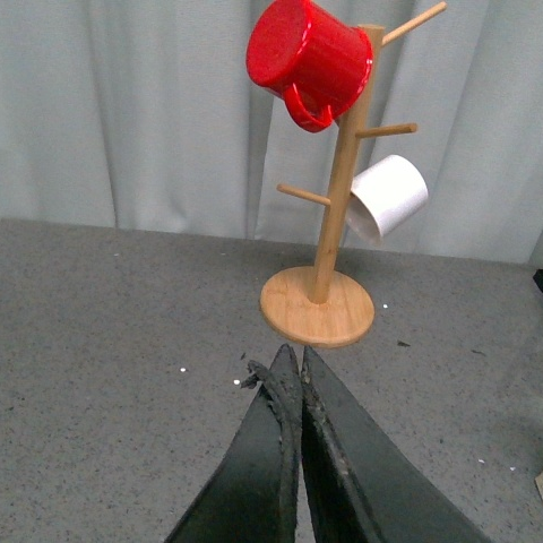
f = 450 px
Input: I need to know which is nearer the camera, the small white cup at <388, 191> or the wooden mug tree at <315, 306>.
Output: The small white cup
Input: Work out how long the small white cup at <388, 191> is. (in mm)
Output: About 90 mm
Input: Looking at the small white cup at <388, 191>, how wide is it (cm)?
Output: About 6.2 cm
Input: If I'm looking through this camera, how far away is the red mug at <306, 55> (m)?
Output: About 0.307 m
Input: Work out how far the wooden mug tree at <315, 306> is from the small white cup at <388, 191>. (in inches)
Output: About 5.9 in
